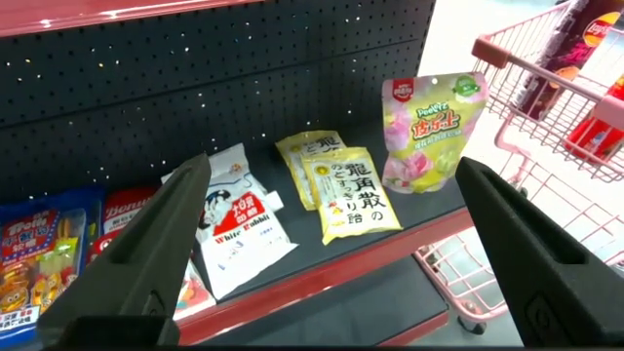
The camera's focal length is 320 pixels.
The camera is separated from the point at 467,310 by 32.3 in.
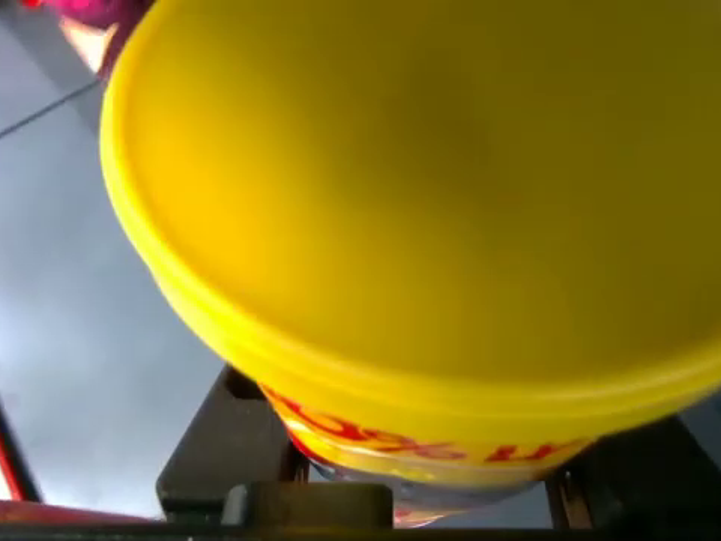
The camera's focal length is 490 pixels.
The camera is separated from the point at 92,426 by 10.6 in.
